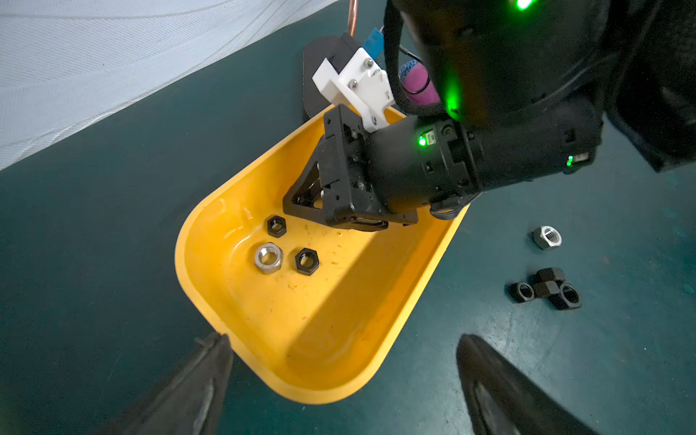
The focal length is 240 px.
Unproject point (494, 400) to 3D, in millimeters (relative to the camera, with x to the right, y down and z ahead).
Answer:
(47, 55, 76)

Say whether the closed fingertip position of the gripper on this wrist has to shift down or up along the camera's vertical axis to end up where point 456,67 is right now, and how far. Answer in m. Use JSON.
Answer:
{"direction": "up", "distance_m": 0.099}

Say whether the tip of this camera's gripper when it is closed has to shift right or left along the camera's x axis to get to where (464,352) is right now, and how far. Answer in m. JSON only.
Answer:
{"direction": "right", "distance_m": 0.045}

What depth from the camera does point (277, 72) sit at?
14.50 inches

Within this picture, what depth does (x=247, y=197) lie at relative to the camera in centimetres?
21.4

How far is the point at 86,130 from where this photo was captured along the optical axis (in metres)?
0.276

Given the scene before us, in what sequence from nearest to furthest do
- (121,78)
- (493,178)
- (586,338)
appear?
(493,178) < (586,338) < (121,78)

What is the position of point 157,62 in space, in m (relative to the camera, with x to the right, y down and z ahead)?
(-0.240, -0.178, 0.311)

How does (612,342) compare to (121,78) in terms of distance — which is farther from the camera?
(121,78)

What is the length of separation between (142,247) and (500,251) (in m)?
0.365

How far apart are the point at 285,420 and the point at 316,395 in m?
0.071

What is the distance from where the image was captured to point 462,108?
105 mm

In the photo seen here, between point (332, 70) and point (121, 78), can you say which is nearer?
point (332, 70)

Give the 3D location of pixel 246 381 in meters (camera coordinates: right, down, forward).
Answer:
(-0.075, 0.122, 0.186)

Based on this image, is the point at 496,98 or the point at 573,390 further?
the point at 573,390

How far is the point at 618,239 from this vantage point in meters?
0.307

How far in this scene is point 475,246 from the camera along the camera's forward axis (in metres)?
0.273

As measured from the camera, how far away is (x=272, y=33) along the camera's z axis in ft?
1.364

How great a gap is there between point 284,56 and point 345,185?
343 mm

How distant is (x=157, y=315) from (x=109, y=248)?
0.079 metres

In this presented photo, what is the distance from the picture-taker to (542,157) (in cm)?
11.4

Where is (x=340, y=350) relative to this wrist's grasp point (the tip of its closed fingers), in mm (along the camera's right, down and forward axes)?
(-3, 57, 105)

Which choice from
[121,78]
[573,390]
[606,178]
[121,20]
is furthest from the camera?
[606,178]

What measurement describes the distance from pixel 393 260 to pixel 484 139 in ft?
0.493

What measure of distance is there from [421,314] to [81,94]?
0.420 metres

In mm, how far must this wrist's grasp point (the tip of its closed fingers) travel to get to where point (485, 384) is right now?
49

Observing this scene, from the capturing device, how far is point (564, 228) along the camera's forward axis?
303 millimetres
